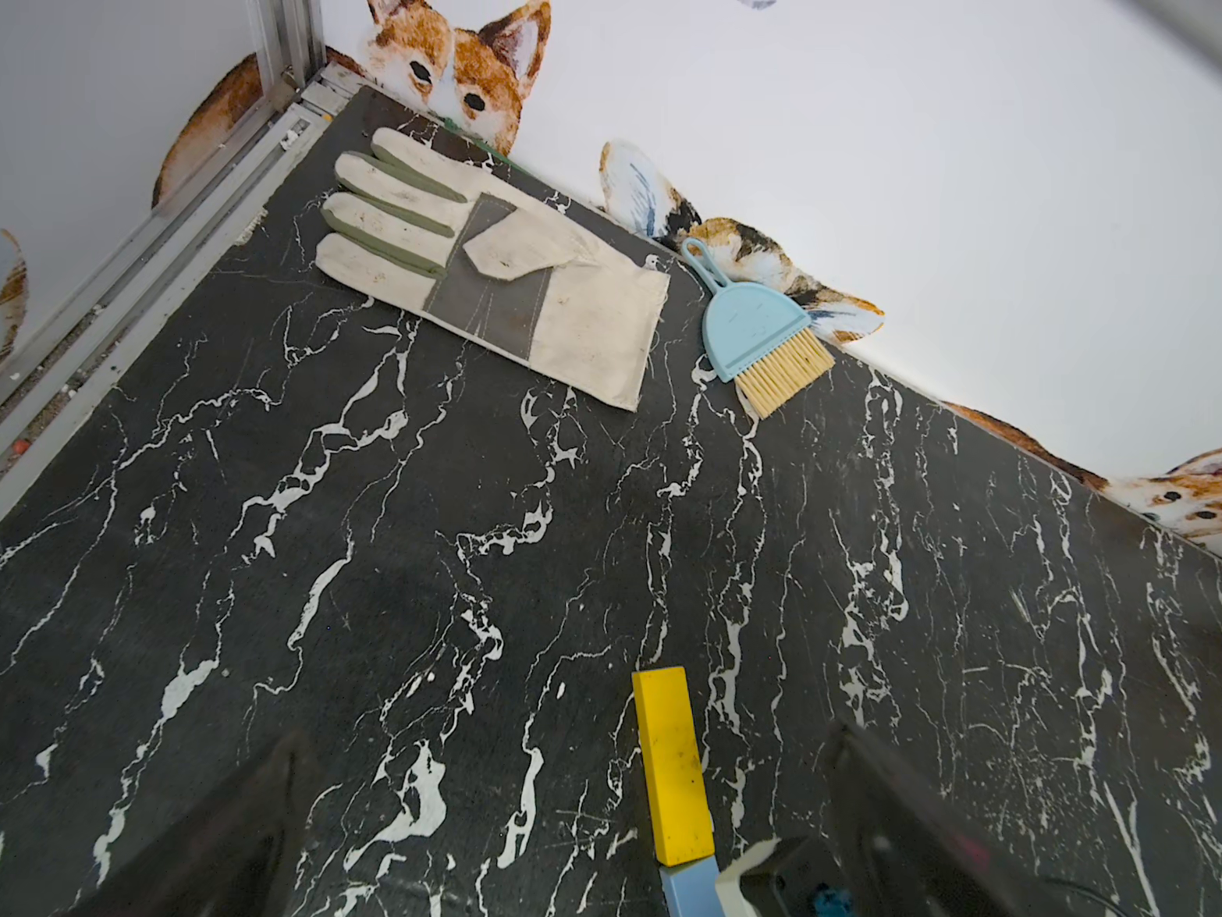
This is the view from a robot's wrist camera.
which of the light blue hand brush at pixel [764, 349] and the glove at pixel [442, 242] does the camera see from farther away The light blue hand brush.
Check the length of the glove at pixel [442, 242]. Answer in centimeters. 24.3 centimeters.
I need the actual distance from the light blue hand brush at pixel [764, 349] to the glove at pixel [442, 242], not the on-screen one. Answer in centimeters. 26.9 centimeters.
